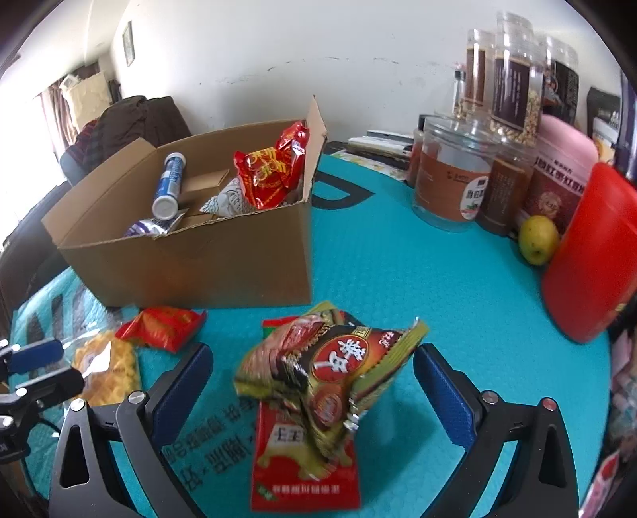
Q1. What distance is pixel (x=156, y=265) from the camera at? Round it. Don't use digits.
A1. fourteen centimetres

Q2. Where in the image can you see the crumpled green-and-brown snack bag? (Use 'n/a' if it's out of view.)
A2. (x=335, y=367)

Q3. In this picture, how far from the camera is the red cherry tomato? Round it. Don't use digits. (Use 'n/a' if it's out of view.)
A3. n/a

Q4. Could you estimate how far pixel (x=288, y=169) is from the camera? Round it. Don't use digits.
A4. twenty-one centimetres

